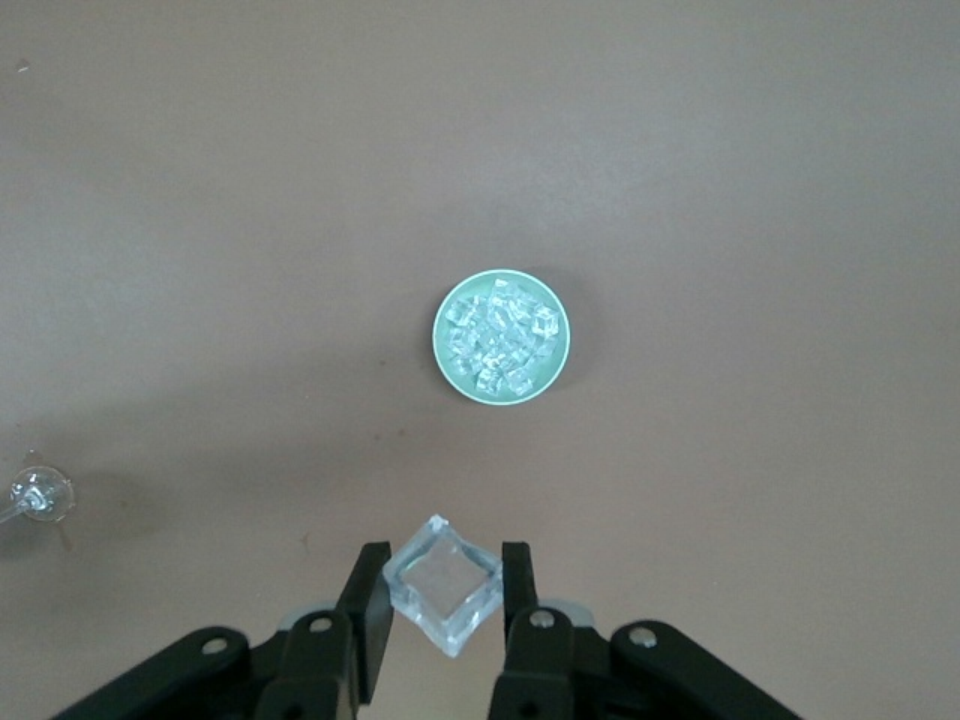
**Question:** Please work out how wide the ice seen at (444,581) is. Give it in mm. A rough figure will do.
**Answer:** approx. 29 mm

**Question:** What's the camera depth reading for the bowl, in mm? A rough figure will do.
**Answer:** approx. 575 mm

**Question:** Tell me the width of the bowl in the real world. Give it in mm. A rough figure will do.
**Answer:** approx. 134 mm

